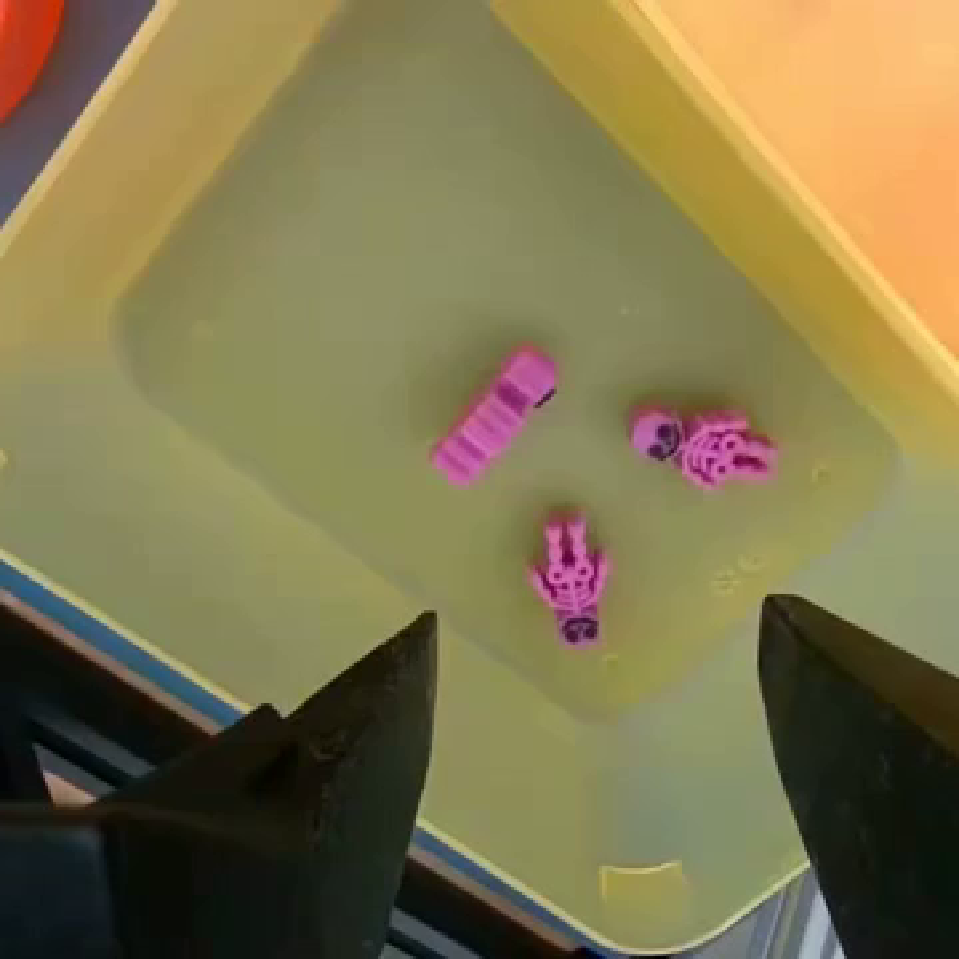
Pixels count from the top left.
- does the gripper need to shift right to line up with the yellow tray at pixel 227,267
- no
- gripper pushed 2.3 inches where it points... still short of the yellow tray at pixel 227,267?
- yes
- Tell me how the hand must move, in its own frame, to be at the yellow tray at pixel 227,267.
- left 2.7 inches, up 1.4 inches and forward 3.8 inches
